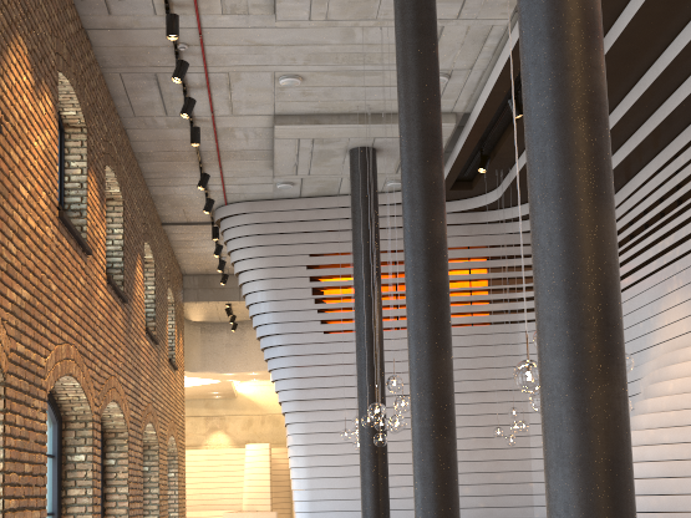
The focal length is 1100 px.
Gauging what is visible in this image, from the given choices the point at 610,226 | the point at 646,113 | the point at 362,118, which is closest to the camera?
the point at 610,226

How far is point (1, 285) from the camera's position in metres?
7.40

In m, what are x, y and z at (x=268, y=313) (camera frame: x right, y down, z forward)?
(-1.26, 0.89, 17.92)

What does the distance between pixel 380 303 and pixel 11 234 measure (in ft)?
24.6

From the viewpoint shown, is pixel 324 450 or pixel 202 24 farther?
pixel 324 450

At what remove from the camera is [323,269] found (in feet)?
58.5

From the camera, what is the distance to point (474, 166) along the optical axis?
645 inches

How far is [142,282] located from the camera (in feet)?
52.4

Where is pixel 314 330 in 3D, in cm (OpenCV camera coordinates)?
(-50, 116, 1772)

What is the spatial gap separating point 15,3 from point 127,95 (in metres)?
5.00

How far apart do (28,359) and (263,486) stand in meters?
24.6

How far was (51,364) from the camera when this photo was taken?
29.7 ft

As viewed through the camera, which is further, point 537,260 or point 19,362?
point 19,362

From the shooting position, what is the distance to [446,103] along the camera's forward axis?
1391 centimetres

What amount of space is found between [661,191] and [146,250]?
26.3 feet

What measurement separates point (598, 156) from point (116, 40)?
25.8 feet

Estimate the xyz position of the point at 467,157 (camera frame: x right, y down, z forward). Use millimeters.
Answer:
(1698, -1404, 15477)

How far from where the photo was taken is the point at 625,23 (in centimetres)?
1085

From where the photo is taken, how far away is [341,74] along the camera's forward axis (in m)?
12.8

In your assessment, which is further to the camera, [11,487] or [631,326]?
[631,326]

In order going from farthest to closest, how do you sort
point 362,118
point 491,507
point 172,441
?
point 172,441 → point 491,507 → point 362,118

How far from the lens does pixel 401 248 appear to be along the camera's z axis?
1779cm

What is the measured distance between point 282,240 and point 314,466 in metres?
3.69
